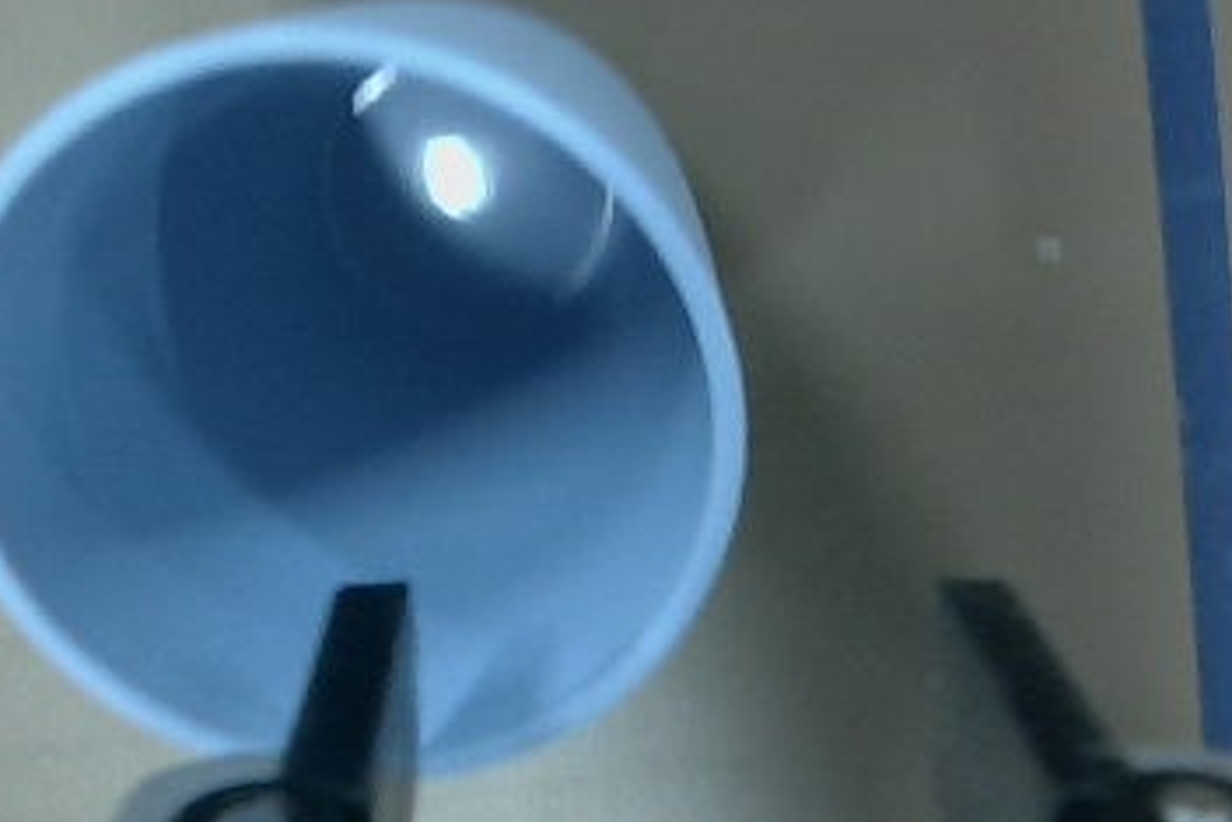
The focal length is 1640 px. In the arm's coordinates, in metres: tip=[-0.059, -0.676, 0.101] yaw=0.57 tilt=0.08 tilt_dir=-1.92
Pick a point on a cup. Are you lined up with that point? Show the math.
Cup: pixel (334, 299)
Spot straight below the gripper: (679, 670)
Gap right in the image ≈ -0.053 m
Gap up in the image ≈ 0.013 m
Image right, in the arm's axes = (cos(yaw), sin(yaw)) = (cos(0.57), sin(0.57)) = (0.842, 0.540)
Image up, in the arm's axes = (-sin(yaw), cos(yaw)) = (-0.540, 0.842)
Move = gap right * image right + gap up * image up = -0.053 * (0.842, 0.540) + 0.013 * (-0.540, 0.842) = (-0.052, -0.018) m
Goal = tip + move = (-0.059, -0.676) + (-0.052, -0.018) = (-0.111, -0.694) m
Length of the move = sqrt((-0.052)^2 + (-0.018)^2) = 0.055 m
Lined up (within 0.02 m)? 0.055 >= 0.02, so no
